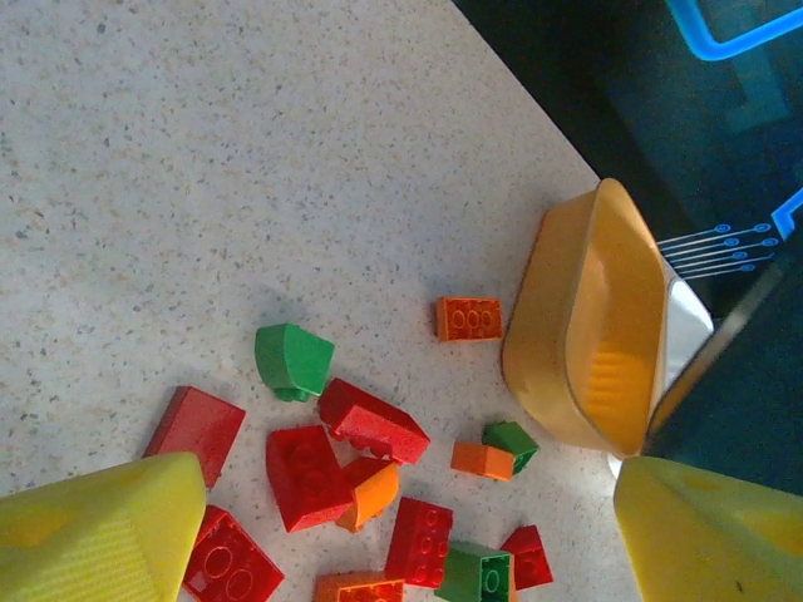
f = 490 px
Would the left-right distance between the green curved brick @ (294,358) and the orange brick @ (467,319) start shrinking if the green curved brick @ (294,358) rolled toward the right of the picture?
yes
If the green curved brick @ (294,358) and the orange brick @ (467,319) were packed into a tray keeping their left-to-right order from the photo, which end would the green curved brick @ (294,358) go in, right or left?
left
